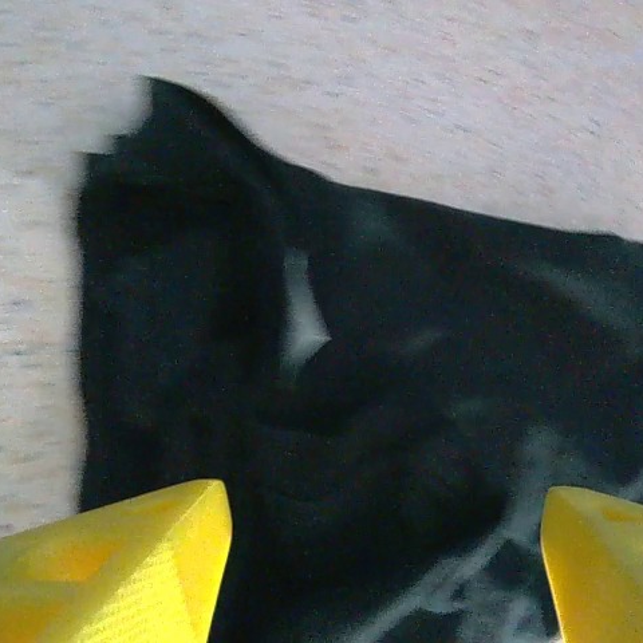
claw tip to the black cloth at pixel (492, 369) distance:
15 cm.
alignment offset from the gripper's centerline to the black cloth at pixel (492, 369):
5 cm right / 5 cm down.
